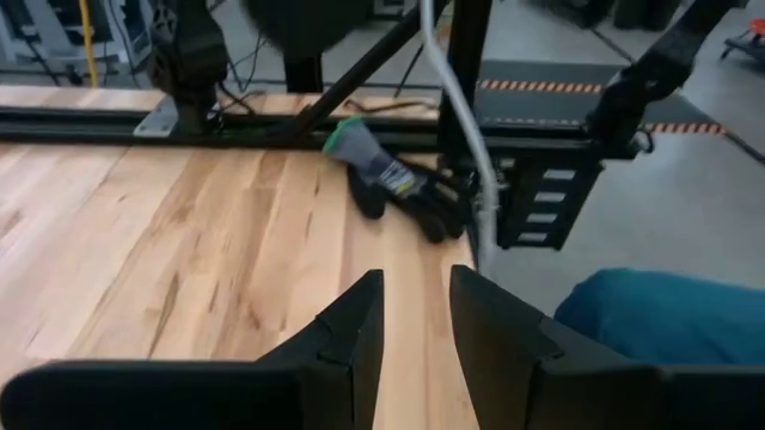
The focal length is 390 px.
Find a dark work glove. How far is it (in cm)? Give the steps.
Position in the image: (432, 201)
Endpoints: (346, 173), (469, 220)
Apparent size = √((469 − 346)² + (220 − 173)²) = 132 px
Actual size ≈ 16.8 cm
Distance = focal length × actual size ÷ apparent size = 390 × 16.8 ÷ 132 = 49.6 cm
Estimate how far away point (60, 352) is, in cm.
31.8
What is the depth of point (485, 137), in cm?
57.5
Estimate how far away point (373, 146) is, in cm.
50.5
